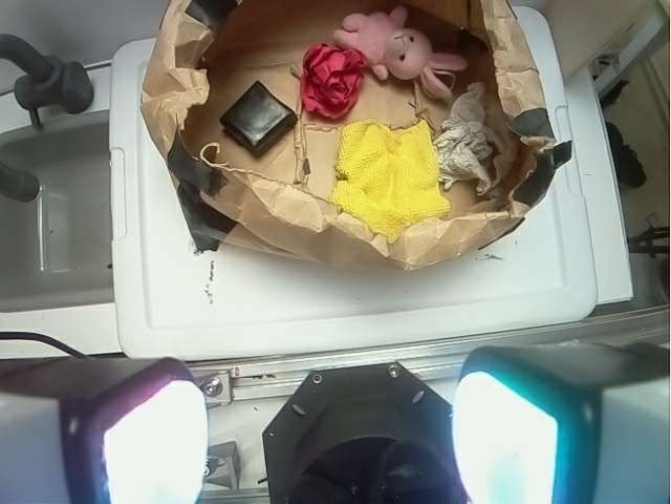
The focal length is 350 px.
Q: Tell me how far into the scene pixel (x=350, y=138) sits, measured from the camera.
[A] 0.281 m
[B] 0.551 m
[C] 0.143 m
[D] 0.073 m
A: A
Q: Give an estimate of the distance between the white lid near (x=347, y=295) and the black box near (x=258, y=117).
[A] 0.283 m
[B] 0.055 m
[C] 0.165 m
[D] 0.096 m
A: C
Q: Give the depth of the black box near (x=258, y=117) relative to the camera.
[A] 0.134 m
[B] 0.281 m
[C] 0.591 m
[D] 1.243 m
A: B
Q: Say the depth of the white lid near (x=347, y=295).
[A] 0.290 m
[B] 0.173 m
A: A
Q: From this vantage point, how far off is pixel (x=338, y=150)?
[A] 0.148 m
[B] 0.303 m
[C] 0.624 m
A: B
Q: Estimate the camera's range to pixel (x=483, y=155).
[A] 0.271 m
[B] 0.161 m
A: A
